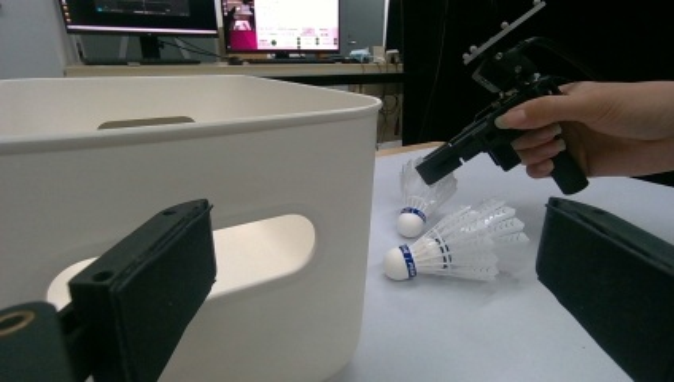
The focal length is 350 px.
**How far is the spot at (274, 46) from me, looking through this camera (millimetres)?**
1794 millimeters

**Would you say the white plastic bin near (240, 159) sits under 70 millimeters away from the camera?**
nope

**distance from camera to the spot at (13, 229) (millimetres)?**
89 millimeters

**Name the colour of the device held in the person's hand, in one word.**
Black

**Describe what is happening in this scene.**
Two shuttlecocks lie on a pale tabletop beside a large white plastic bin, with black gripper jaws at the left and right edges of the view. On the right, a person's hand holds a black handheld device over the shuttlecocks. Two monitors are visible in the background.

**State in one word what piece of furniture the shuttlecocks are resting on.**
Table

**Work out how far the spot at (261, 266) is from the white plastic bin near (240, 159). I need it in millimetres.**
181 millimeters

